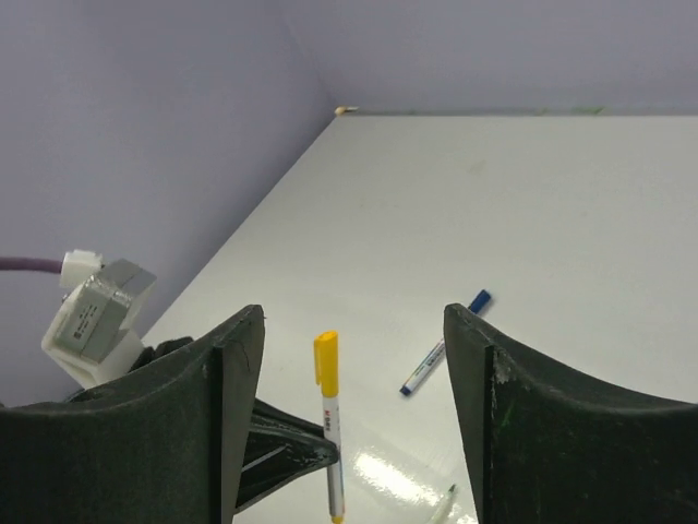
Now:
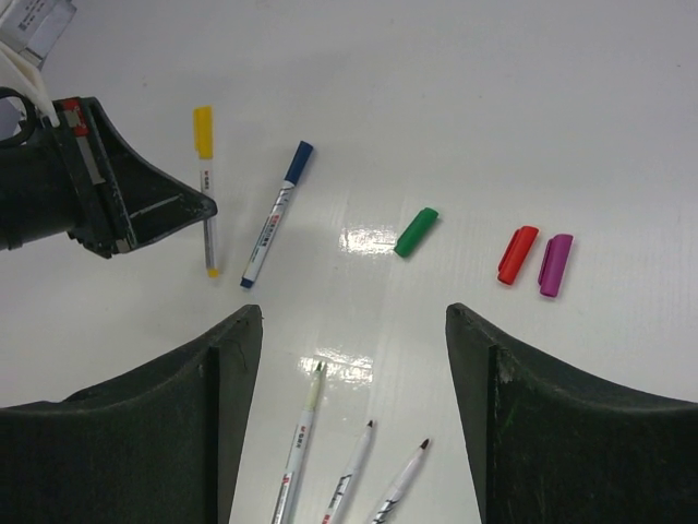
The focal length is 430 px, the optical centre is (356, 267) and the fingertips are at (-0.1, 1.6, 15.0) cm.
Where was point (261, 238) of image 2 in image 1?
[428, 358]
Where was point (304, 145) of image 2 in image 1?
[484, 293]
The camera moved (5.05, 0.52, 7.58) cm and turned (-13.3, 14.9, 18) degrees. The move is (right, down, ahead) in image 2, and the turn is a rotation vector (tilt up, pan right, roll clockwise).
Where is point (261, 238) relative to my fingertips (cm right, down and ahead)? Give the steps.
Match in image 1: (428, 358)
Lens distortion: small
Without the rotation = (428, 358) rotated by (13.3, -14.9, -18) degrees = (325, 249)
Shift in x = 325 - 261 = 64 px
Pixels from centre = 325 - 356 = -31 px
Depth = (focal length * move right - pixels from centre * move ahead) / shift = (430 * 5.05 - (-31) * 7.58) / 64 = (2171.5 - (-234.98)) / 64 = 2406.48 / 64 = 37.6 cm
Right of the camera = (x - centre x) * depth / focal length = (261 - 356) * 37.6 / 430 = -8.3 cm
Down from the camera = (y - centre y) * depth / focal length = (238 - 267) * 37.6 / 430 = -2.5 cm
Offset = (right, down, depth) - fingertips = (-8.3, -2.5, 37.6) - (-0.1, 1.6, 15.0) = (-8.2, -4.1, 22.6) cm
Would closing now pinch that exact spot? no
